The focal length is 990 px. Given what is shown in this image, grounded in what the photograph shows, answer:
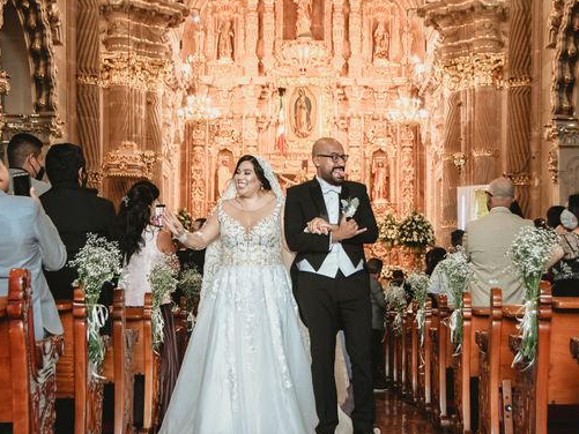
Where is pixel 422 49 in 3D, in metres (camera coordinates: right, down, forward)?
(4.49, -5.67, 33.27)

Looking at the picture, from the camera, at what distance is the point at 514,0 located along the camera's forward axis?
17.2 metres

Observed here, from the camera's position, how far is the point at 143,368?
7926mm

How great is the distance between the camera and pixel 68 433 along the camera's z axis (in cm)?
674

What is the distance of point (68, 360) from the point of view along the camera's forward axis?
5.98m

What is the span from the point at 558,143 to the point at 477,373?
8.40 m

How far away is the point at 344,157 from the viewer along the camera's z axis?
7.73 metres

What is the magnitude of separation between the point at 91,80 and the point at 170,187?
12523mm

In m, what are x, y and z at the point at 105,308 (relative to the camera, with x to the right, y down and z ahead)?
(-1.26, 0.63, 6.80)

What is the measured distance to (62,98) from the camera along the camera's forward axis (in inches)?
650

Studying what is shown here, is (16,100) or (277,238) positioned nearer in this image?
(277,238)

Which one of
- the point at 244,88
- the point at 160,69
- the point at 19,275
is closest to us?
the point at 19,275

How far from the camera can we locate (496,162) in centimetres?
1931

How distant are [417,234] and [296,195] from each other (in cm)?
1360

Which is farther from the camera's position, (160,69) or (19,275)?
(160,69)

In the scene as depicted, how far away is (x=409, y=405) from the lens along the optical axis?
11.1 metres

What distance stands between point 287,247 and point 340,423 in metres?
1.50

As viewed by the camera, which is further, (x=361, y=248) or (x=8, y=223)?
(x=361, y=248)

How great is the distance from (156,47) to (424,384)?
42.5ft

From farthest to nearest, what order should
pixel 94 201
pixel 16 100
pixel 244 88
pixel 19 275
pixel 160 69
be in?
pixel 244 88 > pixel 160 69 > pixel 16 100 > pixel 94 201 > pixel 19 275

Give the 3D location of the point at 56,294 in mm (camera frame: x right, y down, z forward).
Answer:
(-1623, 543, 6876)

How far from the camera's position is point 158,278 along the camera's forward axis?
8022 mm

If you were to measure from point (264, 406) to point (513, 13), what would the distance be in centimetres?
1177
